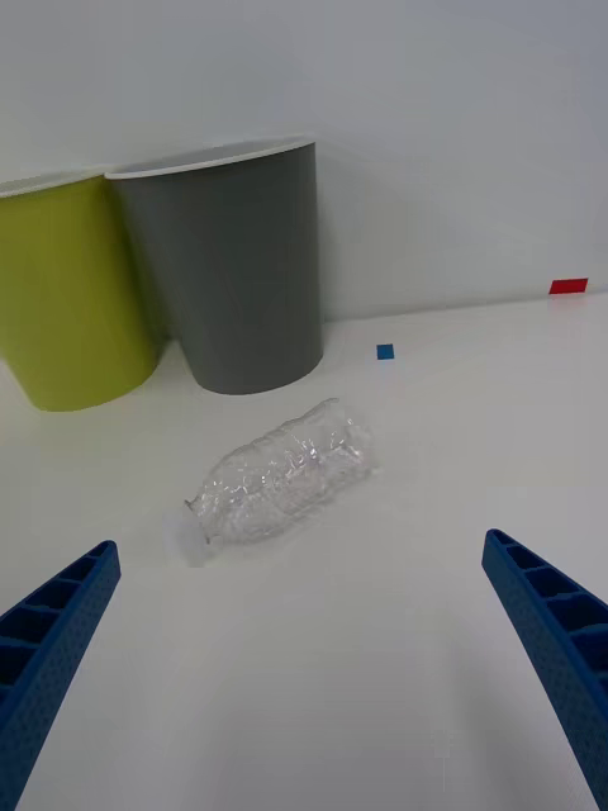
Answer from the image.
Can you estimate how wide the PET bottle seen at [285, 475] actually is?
70 millimeters
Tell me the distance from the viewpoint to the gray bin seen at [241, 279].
460 millimeters
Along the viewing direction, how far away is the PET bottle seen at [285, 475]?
369 millimeters
